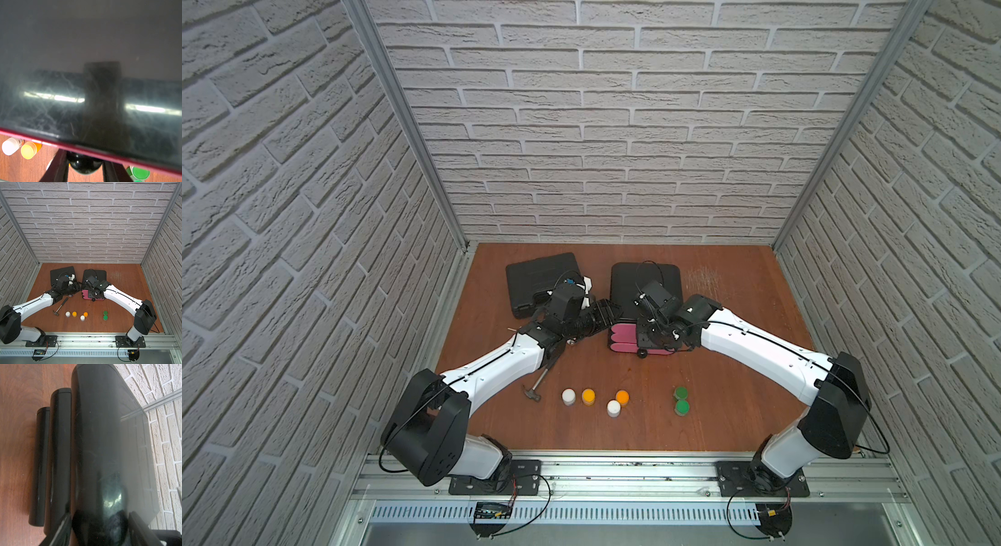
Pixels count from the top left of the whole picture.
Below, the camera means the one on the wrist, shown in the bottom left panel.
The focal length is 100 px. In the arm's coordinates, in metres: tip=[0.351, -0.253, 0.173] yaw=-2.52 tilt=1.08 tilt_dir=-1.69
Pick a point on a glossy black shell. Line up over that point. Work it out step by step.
Glossy black shell: pixel (107, 443)
Spot straight below the gripper: (45, 502)
Offset right in the image: about -0.010 m, ignoring height (the point only appears right of the landing spot because of the viewpoint)
Offset up in the image: about 0.059 m
Image right, in the arm's axes = (cos(yaw), sin(yaw)) = (cos(-2.52), sin(-2.52)) = (-0.813, -0.582)
Image up, in the arm's axes = (-sin(yaw), cos(yaw)) = (0.582, -0.813)
Move = offset right * image right + offset up * image up = -0.010 * (-0.813, -0.582) + 0.059 * (0.582, -0.813) = (0.042, -0.042) m
Target = tip + move = (0.351, -0.253) + (0.042, -0.042) = (0.393, -0.295) m
Length of the move = sqrt(0.042^2 + (-0.042)^2) = 0.059 m
Lined up before the move (within 0.02 m)? 0.059 >= 0.02, so no
